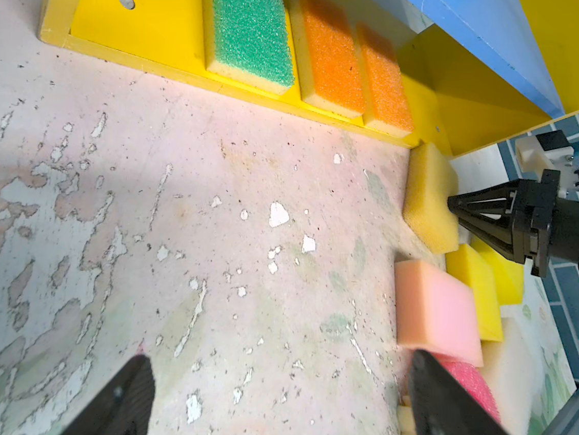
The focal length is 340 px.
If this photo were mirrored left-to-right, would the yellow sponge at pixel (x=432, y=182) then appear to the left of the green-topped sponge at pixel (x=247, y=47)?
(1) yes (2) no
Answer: (1) yes
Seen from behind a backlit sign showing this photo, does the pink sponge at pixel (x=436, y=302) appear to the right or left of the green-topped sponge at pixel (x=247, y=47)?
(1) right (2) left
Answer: (2) left
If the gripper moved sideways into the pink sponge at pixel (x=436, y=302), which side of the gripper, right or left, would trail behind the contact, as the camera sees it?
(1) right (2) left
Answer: (2) left
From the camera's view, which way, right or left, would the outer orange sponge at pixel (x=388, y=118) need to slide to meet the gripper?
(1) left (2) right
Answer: (1) left
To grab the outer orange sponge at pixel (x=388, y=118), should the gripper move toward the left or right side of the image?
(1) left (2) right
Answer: (2) right
